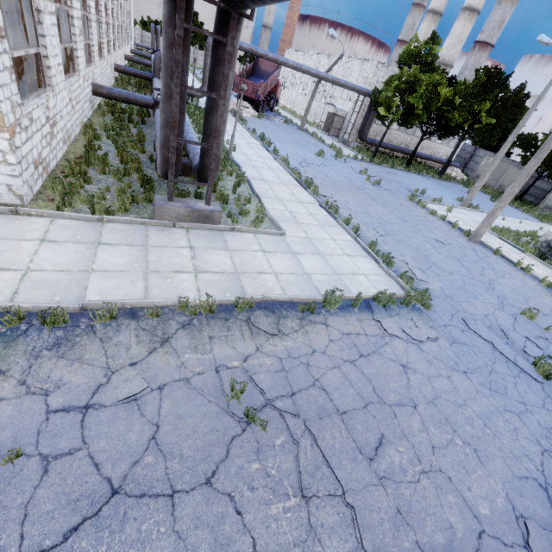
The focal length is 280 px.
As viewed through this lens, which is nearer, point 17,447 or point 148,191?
point 17,447

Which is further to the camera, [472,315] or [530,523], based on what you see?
[472,315]

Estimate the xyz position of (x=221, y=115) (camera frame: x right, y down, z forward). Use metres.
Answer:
(-1.30, -3.82, 6.55)

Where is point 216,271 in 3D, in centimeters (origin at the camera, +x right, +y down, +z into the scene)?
(-140, -11, 653)

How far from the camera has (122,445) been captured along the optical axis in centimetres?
337

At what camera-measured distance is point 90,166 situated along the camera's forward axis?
358 inches

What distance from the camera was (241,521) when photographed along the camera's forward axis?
3109 millimetres

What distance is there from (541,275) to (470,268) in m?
4.98

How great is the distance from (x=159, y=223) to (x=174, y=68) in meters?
3.51

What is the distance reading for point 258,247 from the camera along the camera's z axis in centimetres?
796

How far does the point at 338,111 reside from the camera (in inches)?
1315

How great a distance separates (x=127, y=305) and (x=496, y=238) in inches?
770

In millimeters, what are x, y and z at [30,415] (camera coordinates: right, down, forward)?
(-2983, 1693, 3355)

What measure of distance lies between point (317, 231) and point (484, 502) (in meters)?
7.91

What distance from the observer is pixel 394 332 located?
21.4 ft

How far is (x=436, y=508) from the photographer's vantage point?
149 inches

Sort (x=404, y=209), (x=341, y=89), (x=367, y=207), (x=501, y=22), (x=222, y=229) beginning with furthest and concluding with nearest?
(x=501, y=22) → (x=341, y=89) → (x=404, y=209) → (x=367, y=207) → (x=222, y=229)

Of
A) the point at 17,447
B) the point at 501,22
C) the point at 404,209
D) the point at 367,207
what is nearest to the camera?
the point at 17,447

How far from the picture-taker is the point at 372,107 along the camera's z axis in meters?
29.3

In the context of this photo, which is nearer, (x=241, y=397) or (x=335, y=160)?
(x=241, y=397)

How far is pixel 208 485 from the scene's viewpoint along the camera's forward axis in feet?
10.8

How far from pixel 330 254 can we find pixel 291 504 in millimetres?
6743

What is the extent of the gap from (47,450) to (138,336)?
5.86 ft
